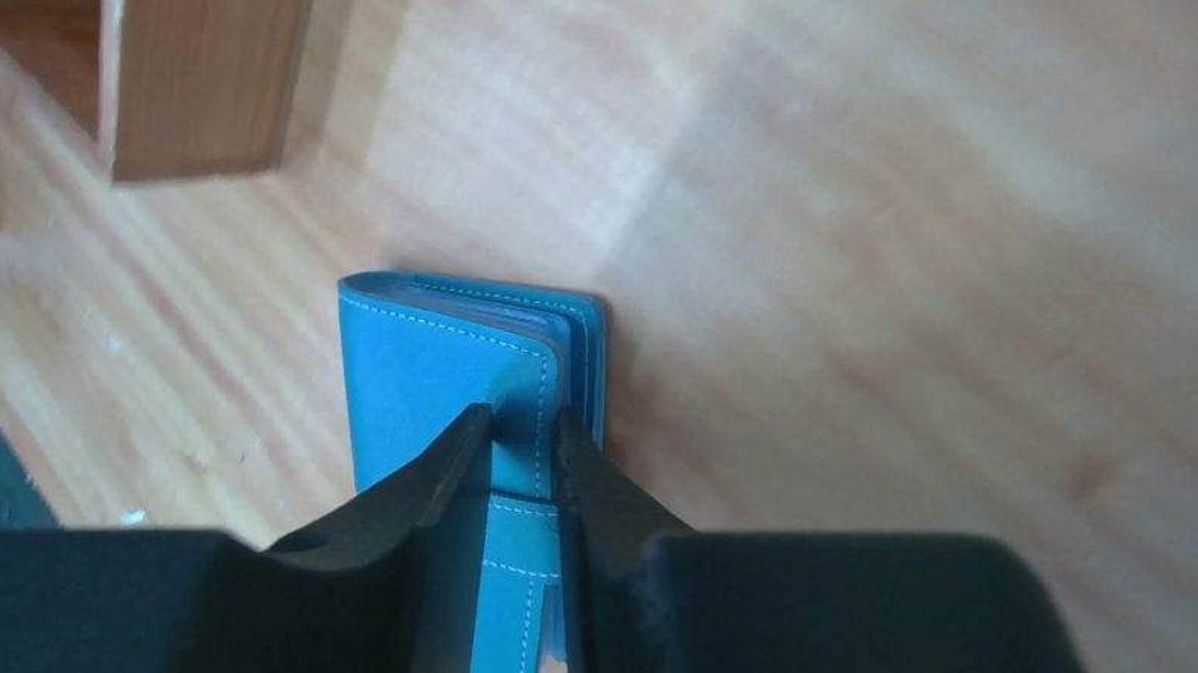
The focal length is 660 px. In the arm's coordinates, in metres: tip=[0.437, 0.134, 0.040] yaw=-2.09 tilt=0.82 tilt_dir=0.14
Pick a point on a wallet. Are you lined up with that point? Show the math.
Wallet: pixel (455, 343)
Spot straight below the gripper: (520, 418)
Gap right in the image ≈ -0.016 m
Gap up in the image ≈ 0.015 m
Image right, in the arm's axes = (cos(yaw), sin(yaw)) = (cos(-2.09), sin(-2.09)) = (-0.496, -0.868)
Image up, in the arm's axes = (-sin(yaw), cos(yaw)) = (0.868, -0.496)
Move = gap right × image right + gap up × image up = -0.016 × (-0.496, -0.868) + 0.015 × (0.868, -0.496) = (0.021, 0.006) m
Goal = tip + move = (0.437, 0.134) + (0.021, 0.006) = (0.458, 0.140) m
Length of the move = √(0.021² + 0.006²) = 0.022 m
Lined up (within 0.02 m)? 0.022 ≥ 0.02, so no
